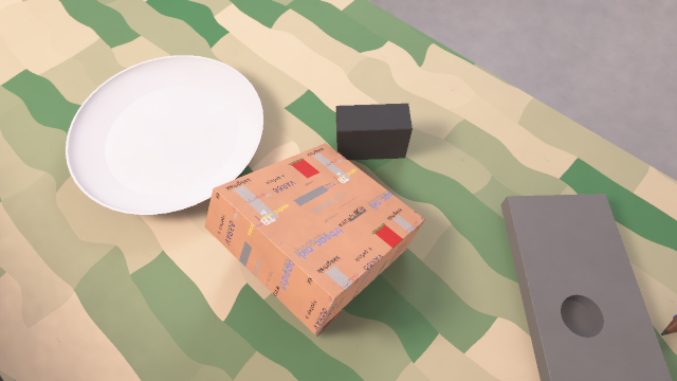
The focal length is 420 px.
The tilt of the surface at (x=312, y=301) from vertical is 30 deg.
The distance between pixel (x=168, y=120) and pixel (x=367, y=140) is 10 inches.
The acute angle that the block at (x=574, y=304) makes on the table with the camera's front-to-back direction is 1 deg.
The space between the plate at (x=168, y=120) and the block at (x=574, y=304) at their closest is 11 inches.
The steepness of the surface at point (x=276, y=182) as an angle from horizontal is 30 deg.
